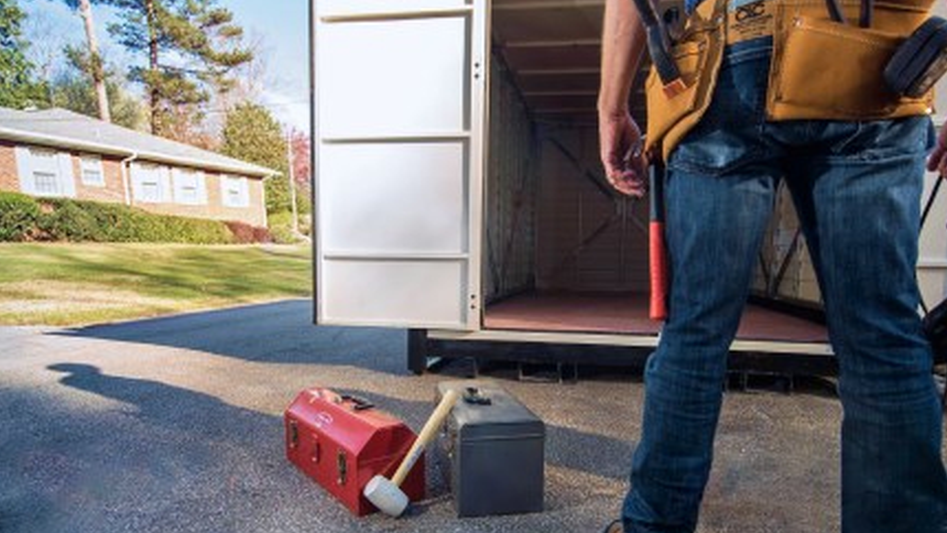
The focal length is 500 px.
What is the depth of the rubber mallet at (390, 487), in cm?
141.9
